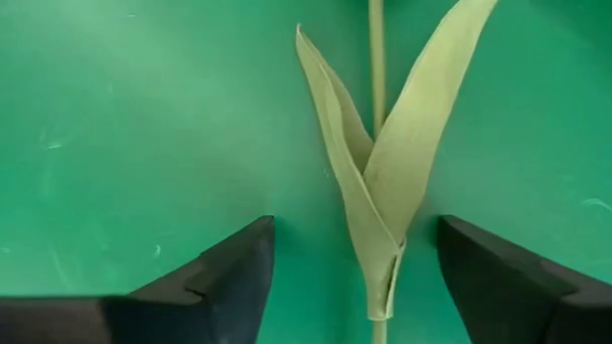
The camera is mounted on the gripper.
[request] Looking at the image, how far left or right of the fingertips is the tulip stem at (377, 60) (centimeters)?
[reply] Right: 0.8 centimeters
[request] What forward distance along the approach axis separates the fingertips from the tulip stem at (377, 60)?
A. 1.6 centimeters
B. 3.0 centimeters
[reply] A.
[request] The tulip stem at (377, 60): how far above or below the gripper axis, as the wrist camera sees it?
A. up: 5.4 centimeters
B. down: 5.4 centimeters
[reply] A.
